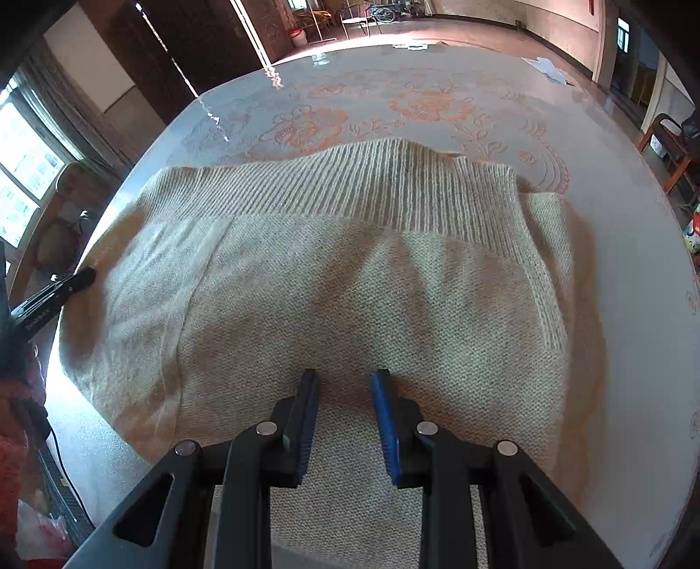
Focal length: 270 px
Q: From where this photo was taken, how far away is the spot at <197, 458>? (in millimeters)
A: Around 64 millimetres
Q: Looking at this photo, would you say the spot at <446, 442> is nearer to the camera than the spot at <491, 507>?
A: No
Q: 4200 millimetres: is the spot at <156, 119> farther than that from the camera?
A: No
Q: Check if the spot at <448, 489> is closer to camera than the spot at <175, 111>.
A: Yes
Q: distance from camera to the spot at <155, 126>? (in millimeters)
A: Around 1711 millimetres
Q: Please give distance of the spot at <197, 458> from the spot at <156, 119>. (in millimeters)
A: Around 3099 millimetres
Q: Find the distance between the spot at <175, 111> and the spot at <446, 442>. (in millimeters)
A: Around 3342 millimetres
